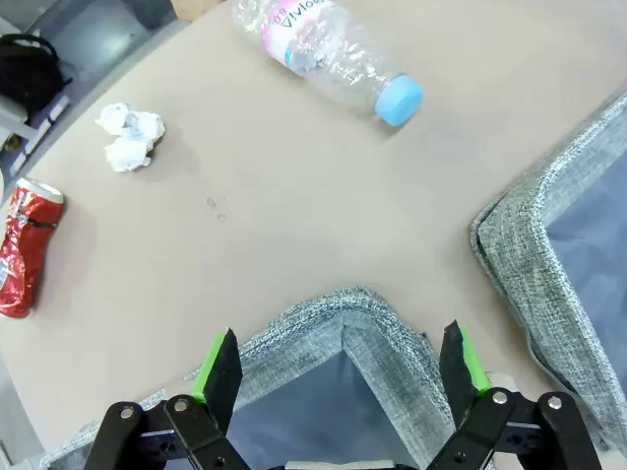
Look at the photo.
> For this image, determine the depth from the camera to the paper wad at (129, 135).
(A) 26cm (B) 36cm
(A) 26cm
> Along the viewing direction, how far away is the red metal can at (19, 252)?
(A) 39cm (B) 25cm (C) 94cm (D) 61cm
(B) 25cm
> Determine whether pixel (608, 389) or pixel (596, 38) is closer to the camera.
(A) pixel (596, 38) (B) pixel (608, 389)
(B) pixel (608, 389)
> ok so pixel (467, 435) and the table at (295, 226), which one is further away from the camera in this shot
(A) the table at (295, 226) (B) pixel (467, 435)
(A) the table at (295, 226)
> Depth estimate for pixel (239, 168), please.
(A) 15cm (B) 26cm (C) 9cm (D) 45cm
(B) 26cm
